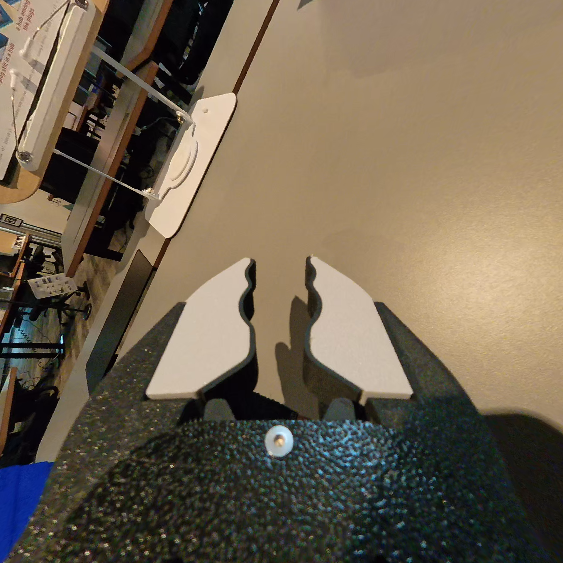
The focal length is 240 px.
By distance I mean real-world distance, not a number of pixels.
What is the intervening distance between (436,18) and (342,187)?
128mm

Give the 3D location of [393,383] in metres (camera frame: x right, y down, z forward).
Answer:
(0.031, 0.028, 0.066)

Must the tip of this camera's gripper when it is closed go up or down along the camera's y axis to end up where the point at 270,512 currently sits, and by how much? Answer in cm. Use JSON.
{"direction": "down", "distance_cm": 5.0}

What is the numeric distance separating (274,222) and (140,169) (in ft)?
5.722

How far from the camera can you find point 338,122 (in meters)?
0.198

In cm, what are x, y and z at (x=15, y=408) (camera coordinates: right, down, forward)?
(-200.0, 95.2, 177.3)

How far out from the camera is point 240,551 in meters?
0.037

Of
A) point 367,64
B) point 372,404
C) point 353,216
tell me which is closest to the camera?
point 372,404

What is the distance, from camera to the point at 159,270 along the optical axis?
1.154 feet

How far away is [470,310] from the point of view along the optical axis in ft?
0.379

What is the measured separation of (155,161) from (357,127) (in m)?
3.673

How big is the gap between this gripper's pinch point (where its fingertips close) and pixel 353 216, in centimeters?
6.8

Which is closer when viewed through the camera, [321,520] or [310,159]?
[321,520]

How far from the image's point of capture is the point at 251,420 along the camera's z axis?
0.573 ft

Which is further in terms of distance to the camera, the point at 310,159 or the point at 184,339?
the point at 310,159

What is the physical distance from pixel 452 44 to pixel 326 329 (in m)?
0.207

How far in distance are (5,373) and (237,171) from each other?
20.665 ft

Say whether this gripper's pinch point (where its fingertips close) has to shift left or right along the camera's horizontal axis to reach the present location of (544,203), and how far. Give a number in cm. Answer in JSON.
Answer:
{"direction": "right", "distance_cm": 12.0}

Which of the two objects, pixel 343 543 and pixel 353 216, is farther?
pixel 353 216

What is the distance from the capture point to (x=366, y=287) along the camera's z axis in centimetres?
15.0

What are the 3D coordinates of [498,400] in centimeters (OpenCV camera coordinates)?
(9.4, 5.1, 10.2)

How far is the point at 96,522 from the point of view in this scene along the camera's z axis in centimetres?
3.9

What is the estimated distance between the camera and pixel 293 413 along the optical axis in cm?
16.0

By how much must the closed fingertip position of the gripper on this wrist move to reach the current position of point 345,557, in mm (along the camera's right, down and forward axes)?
(10, 53, -107)

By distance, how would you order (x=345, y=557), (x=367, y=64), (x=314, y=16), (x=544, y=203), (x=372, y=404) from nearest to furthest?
(x=345, y=557), (x=372, y=404), (x=544, y=203), (x=367, y=64), (x=314, y=16)

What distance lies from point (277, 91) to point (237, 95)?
0.302 feet

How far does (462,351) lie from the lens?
0.372ft
